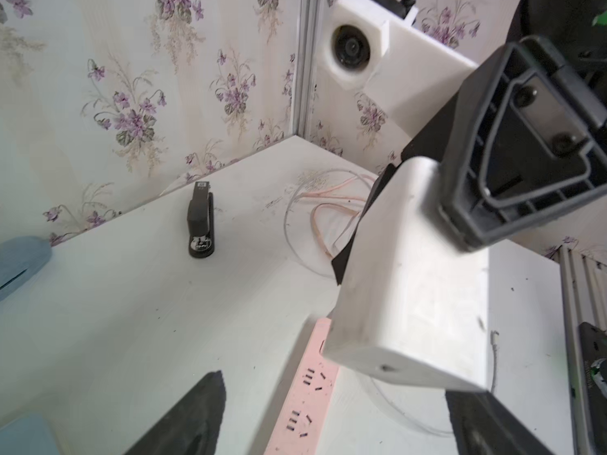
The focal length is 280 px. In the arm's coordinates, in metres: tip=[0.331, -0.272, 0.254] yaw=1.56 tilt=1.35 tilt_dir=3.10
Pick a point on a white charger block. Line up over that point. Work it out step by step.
White charger block: pixel (409, 333)
Going straight down, the gripper lands at: (338, 384)
Error right in the image ≈ 0.010 m
Error up in the image ≈ -0.007 m (as if seen from straight overhead; perspective puts the point's pixel above the landing spot)
Image right, in the arm's axes = (cos(yaw), sin(yaw)) = (cos(1.56), sin(1.56)) = (0.011, 1.000)
Image up, in the arm's axes = (-sin(yaw), cos(yaw)) = (-1.000, 0.011)
Move = error right · image right + error up · image up = 0.010 · (0.011, 1.000) + (-0.007) · (-1.000, 0.011) = (0.007, 0.010) m
Target = tip + move = (0.331, -0.272) + (0.007, 0.010) = (0.338, -0.262) m
Distance to move = √(0.007² + 0.010²) = 0.012 m
Lined up before moving (within 0.02 m)? 0.012 < 0.02, so yes
